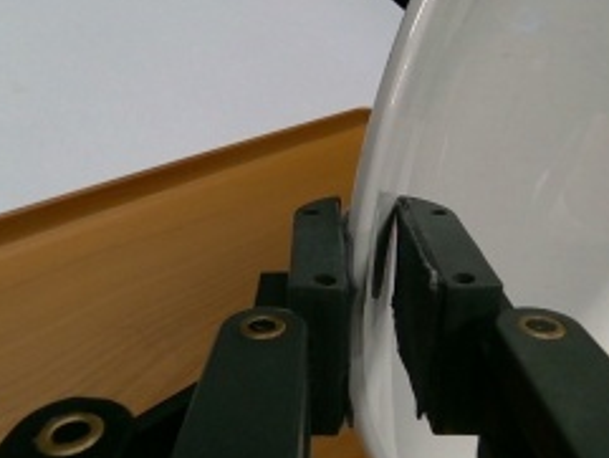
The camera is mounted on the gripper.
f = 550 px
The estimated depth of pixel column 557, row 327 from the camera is 7.0 cm.
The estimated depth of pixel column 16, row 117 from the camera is 28.3 cm.
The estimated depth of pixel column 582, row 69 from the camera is 15.5 cm.
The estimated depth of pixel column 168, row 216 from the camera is 27.3 cm.
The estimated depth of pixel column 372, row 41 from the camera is 50.8 cm.
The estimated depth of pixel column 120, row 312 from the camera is 22.9 cm.
